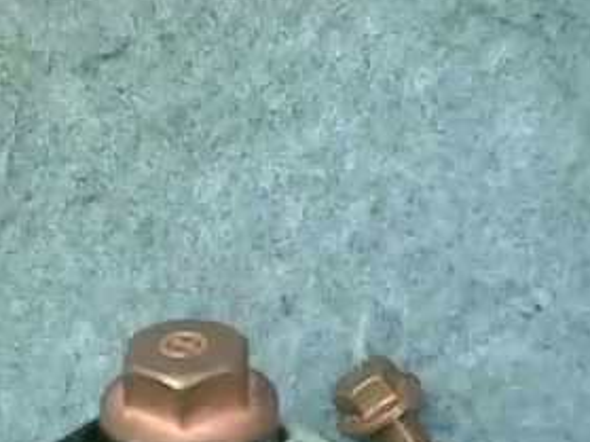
<question>Say the depth of the copper bolt at <187, 390>.
(1) 2.2 cm (2) 4.8 cm (3) 23.0 cm (4) 10.5 cm</question>
<answer>4</answer>
<question>Find the distance between pixel <178, 366> and the copper bolt at <187, 390>. Use centimeters.</question>
<answer>0.3 cm</answer>
<question>What depth does the camera see pixel <178, 366> at?
(1) 10.7 cm (2) 5.5 cm</question>
<answer>1</answer>
<question>Is pixel <559, 390> more than 10 cm from where the picture was taken?
(1) No (2) Yes</question>
<answer>2</answer>
<question>depth of pixel <75, 72>
(1) 9.7 cm (2) 21.3 cm</question>
<answer>2</answer>
<question>Estimate depth: pixel <176, 212>.
(1) 8.9 cm (2) 13.8 cm (3) 21.4 cm</question>
<answer>3</answer>
<question>Any idea how far pixel <500, 402> is from pixel <176, 212>?
(1) 4.5 cm (2) 8.4 cm (3) 15.5 cm (4) 28.8 cm</question>
<answer>2</answer>
<question>Estimate the distance that separates pixel <94, 155> and pixel <53, 383>.
(1) 2.9 cm (2) 5.4 cm</question>
<answer>2</answer>
